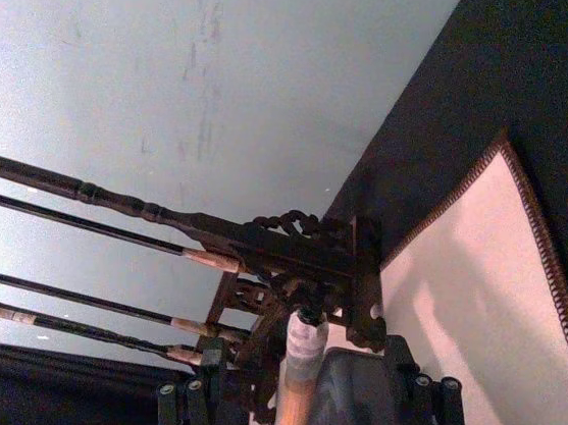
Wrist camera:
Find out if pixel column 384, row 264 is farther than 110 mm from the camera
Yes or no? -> yes
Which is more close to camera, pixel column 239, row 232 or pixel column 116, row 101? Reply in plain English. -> Looking at pixel column 239, row 232 and pixel column 116, row 101, what sits nearer the lens is pixel column 239, row 232.
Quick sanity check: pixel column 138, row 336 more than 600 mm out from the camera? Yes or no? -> yes
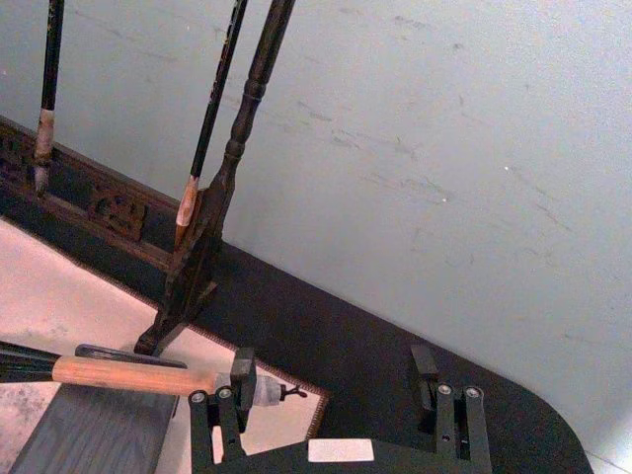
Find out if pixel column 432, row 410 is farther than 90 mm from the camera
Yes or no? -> yes
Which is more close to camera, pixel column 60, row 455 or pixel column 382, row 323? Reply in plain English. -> Looking at pixel column 60, row 455 and pixel column 382, row 323, what sits nearer the lens is pixel column 60, row 455.
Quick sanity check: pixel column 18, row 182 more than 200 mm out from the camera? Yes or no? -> yes
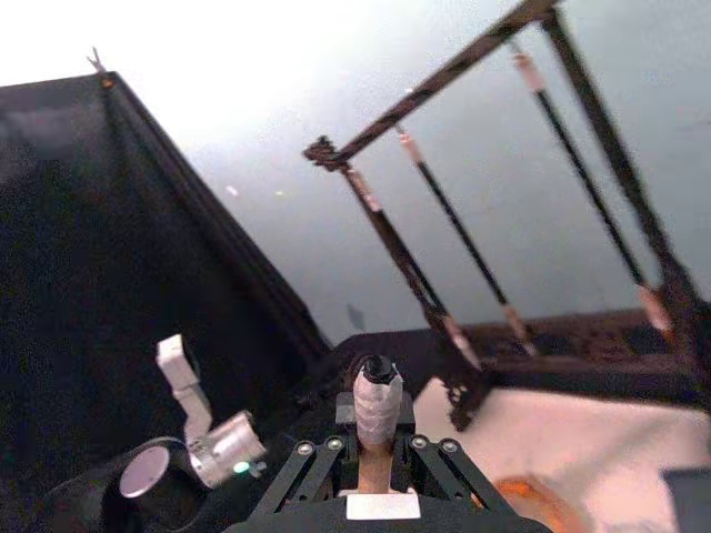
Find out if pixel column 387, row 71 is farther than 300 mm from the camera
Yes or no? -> yes
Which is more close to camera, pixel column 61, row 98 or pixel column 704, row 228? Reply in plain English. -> Looking at pixel column 61, row 98 and pixel column 704, row 228, what sits nearer the lens is pixel column 704, row 228.
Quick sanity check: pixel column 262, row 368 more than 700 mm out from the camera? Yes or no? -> yes
